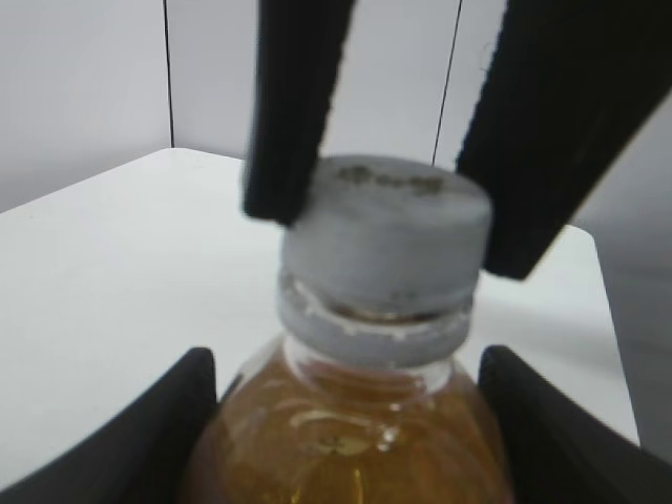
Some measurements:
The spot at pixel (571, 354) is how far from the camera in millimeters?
392 millimetres.
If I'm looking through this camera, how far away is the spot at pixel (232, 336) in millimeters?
372 millimetres.
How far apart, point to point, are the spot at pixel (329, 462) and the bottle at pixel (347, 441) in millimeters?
4 millimetres.
